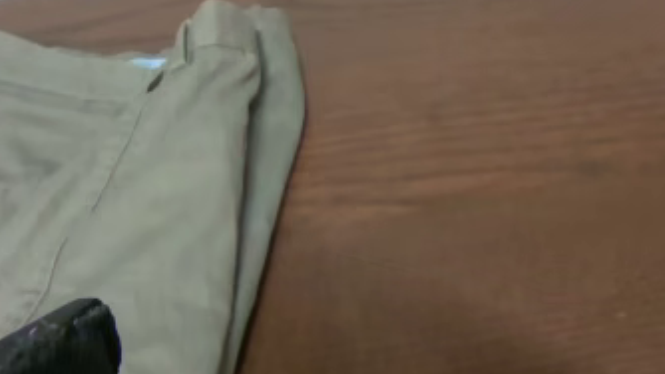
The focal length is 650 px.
**Determine whether the khaki-green shorts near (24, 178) is within 0.6 metres of the end-effector fingertips. Write 1 for yes and 0 for no.**
1

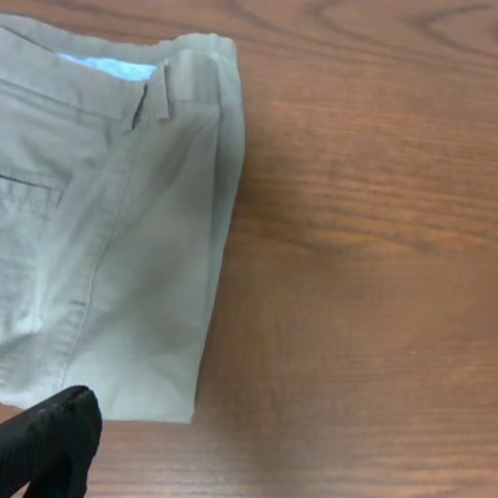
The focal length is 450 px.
**Determine whether the khaki-green shorts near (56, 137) is within 0.5 metres of the end-effector fingertips. Write 1 for yes and 0 for no.**
1

